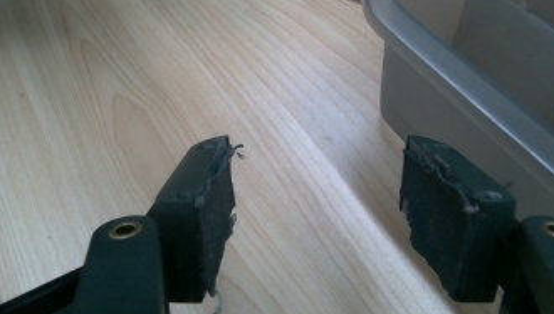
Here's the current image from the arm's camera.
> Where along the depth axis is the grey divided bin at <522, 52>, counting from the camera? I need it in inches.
About 6.0 in
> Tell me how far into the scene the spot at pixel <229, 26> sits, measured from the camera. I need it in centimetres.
About 23.2 cm
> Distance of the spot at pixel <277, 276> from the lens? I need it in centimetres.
About 16.4 cm
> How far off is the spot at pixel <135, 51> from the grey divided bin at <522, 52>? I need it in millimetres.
About 216 mm
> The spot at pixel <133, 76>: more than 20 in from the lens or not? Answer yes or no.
No
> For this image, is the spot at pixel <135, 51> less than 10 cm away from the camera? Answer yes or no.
No
